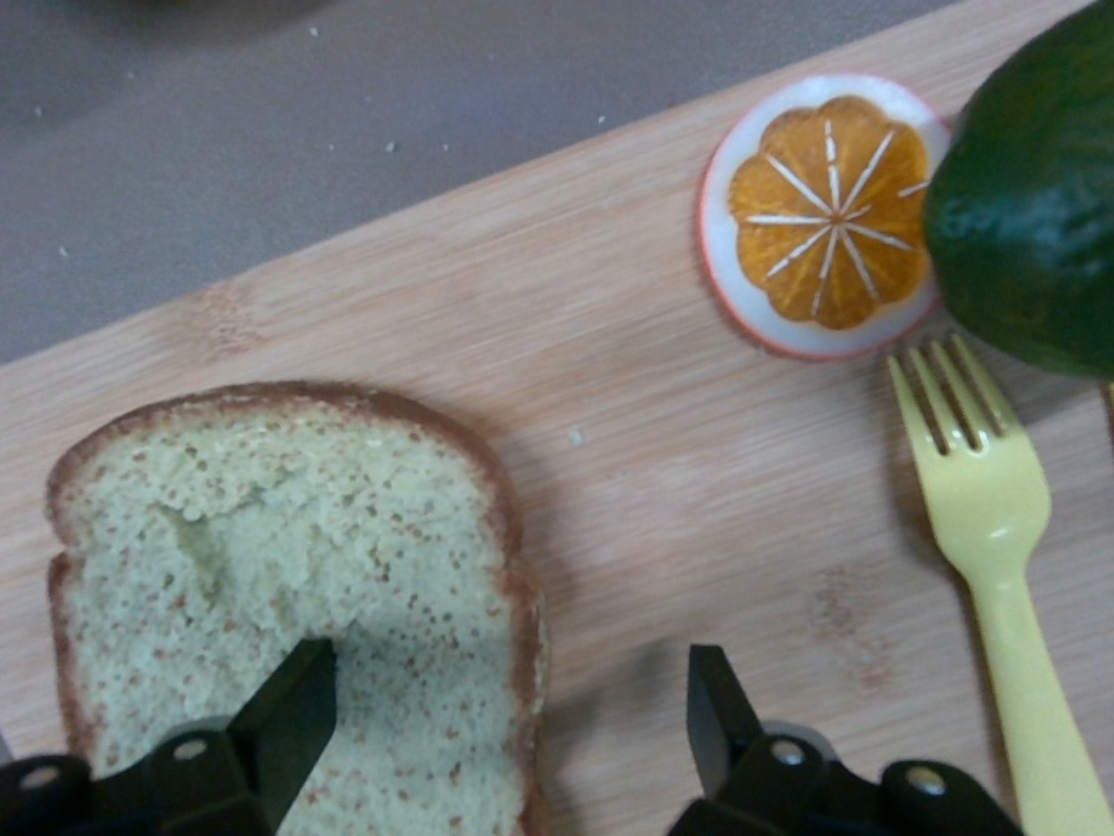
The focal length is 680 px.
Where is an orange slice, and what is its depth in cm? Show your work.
Pixel: (813, 183)
Opposite edges: (810, 355), (831, 76)
Size in pixels = sqrt((831 - 810)^2 + (355 - 76)^2) = 280 px
Real size: about 5.8 cm
Depth = focal length * real size / size in pixels = 680 * 5.8 / 280 = 14.1 cm
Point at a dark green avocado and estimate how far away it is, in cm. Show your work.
Pixel: (1019, 201)
Opposite edges: (1018, 53), (1018, 356)
Size in pixels = 356 - 53 = 303 px
Real size: about 5.0 cm
Depth = focal length * real size / size in pixels = 680 * 5.0 / 303 = 11.2 cm
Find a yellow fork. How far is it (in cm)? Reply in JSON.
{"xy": [984, 486], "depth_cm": 14.6}
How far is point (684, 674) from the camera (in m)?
0.165
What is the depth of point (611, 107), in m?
0.156
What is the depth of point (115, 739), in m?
0.154
